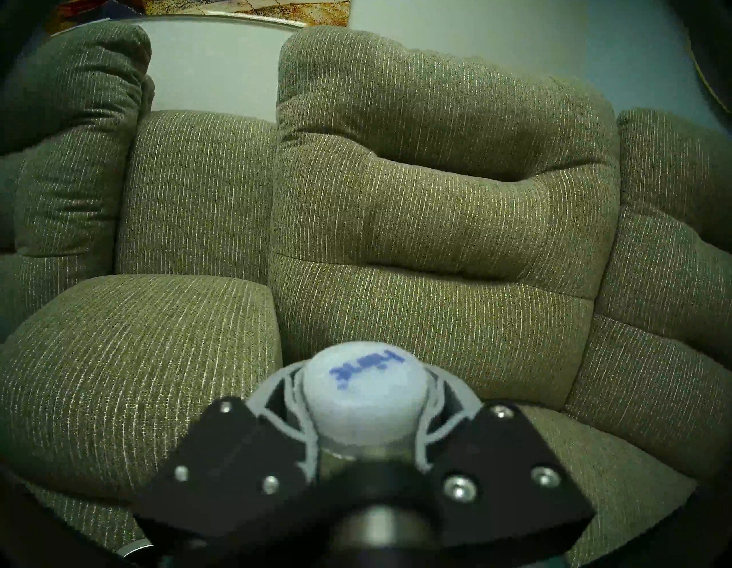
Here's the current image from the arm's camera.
- So how far away from us is pixel [453, 326] in this picture, in millimetres? Return JSON.
- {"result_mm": 454}
- Pixel [536, 414] nearer to the lens than pixel [216, 290]? Return JSON.
- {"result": false}
- what depth is pixel [451, 230] at
In millimetres, please. Return JSON.
- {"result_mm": 460}
